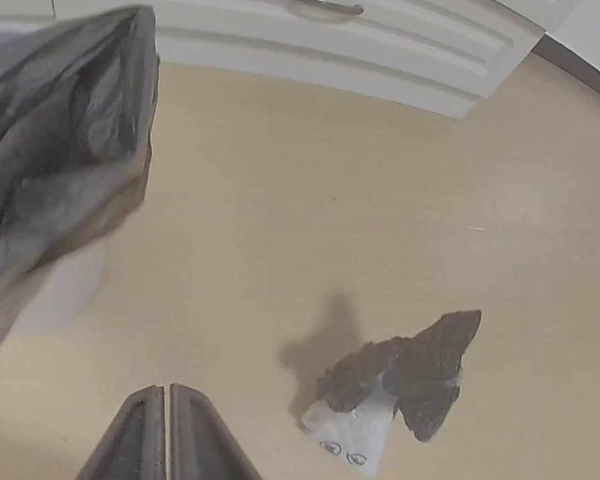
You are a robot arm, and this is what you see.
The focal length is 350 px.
Query: How much distance separates the camera from the surface at x=188, y=238? Answer in inches. Answer in a sentence.
Result: Looking through the camera, the surface at x=188, y=238 is about 16.3 inches away.
Query: Depth-wise, the surface at x=28, y=343 or the surface at x=420, y=34: which comes first? Answer in a sentence.
Result: Weighing the surface at x=28, y=343 against the surface at x=420, y=34 for camera distance, the nearer is the surface at x=28, y=343.
Query: Could you tell me how far apart the surface at x=98, y=411 and the surface at x=336, y=345 really are? Answer in inches. Answer in a sentence.
Result: Measured in 3D, the distance from the surface at x=98, y=411 to the surface at x=336, y=345 is 11.0 inches.
Query: Straight-line distance, the surface at x=438, y=466 to the surface at x=420, y=34? Answer in inches. Answer in a sentence.
Result: The straight-line distance between the surface at x=438, y=466 and the surface at x=420, y=34 is 24.1 inches.
Query: How far apart are the surface at x=188, y=238 and the surface at x=281, y=418 in real space, point to point? Answer in inches. Answer in a sentence.
Result: The direct distance between the surface at x=188, y=238 and the surface at x=281, y=418 works out to 9.2 inches.
Query: Is the surface at x=98, y=411 at less than 20 inches from the camera? Return a boolean.
Result: true
Query: Which has more distance from the camera: the surface at x=438, y=466 or the surface at x=281, y=418? Answer in a sentence.
Result: For the surface at x=281, y=418 versus the surface at x=438, y=466, the deeper object is the surface at x=438, y=466.
Query: How far into the scene is the surface at x=336, y=345, counting from the camera? Answer in inches. Answer in a sentence.
Result: From where the picture was taken, the surface at x=336, y=345 is about 17.3 inches away.
